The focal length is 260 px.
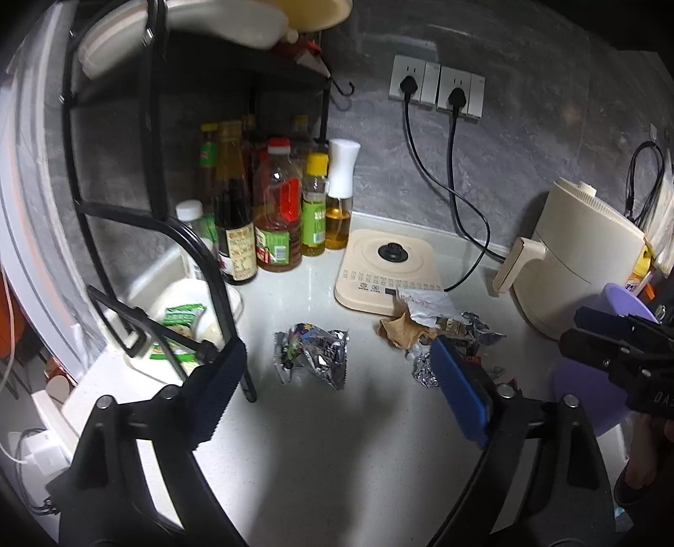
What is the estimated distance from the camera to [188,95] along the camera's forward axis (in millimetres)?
277

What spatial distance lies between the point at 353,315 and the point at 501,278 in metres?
0.281

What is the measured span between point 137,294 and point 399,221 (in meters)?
0.499

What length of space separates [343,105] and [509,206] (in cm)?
39.6

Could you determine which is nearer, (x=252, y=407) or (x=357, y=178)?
(x=252, y=407)

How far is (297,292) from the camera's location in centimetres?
40.0

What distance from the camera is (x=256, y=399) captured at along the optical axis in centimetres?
24.8

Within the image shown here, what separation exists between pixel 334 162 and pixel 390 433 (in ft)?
1.341

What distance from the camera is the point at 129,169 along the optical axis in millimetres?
231

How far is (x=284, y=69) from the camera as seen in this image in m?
0.221

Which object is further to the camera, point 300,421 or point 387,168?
point 387,168

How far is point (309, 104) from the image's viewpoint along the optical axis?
1.357ft

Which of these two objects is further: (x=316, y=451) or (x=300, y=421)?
(x=300, y=421)

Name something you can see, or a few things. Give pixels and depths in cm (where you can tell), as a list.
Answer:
- white counter (337,442): 21.8 cm
- crumpled silver foil wrapper (311,358): 26.1 cm
- cream appliance (577,261)
- black rack (153,168): 11.4 cm

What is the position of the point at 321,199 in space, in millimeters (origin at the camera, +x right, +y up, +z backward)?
(-25, 120, -433)

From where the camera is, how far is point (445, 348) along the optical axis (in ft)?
0.314

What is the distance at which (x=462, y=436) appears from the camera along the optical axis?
0.721ft

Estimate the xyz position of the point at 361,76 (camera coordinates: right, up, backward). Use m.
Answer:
(0.047, 0.356, -0.379)
